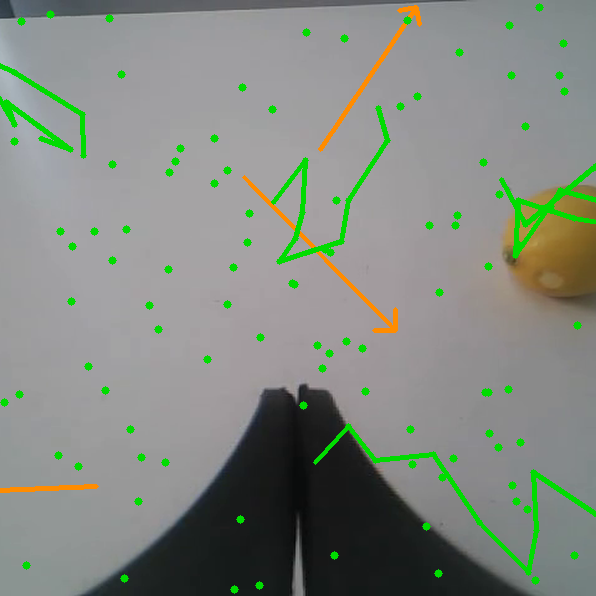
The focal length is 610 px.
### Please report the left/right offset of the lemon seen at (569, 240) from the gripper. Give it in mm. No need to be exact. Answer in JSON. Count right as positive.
{"right_mm": 129}

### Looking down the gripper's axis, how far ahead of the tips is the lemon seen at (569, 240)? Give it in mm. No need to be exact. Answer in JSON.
{"value_mm": 172}

